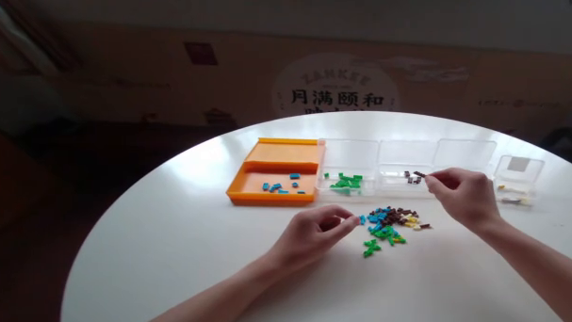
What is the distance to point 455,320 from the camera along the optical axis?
0.244 m

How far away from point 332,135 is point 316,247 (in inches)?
15.02

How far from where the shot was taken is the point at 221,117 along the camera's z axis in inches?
61.76

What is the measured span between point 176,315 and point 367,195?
0.300 m

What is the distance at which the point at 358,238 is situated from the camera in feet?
1.219

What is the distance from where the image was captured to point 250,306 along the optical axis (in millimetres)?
297

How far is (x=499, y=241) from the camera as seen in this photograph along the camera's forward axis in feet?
0.805

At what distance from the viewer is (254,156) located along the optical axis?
1.832 feet

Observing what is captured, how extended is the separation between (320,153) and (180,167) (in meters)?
0.232

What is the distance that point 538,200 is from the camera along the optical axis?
37.7 cm

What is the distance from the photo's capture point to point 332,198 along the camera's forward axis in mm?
453

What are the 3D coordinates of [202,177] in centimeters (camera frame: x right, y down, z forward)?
(-12.7, 3.9, 53.7)

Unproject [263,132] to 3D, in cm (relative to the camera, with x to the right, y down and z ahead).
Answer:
(-3.8, -7.2, 66.3)

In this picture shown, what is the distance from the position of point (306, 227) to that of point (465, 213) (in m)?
0.179

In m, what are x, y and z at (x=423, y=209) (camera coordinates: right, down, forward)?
(0.197, 0.089, 0.397)

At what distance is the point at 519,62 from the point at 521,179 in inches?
38.21

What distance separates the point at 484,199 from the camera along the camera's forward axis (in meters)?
0.278
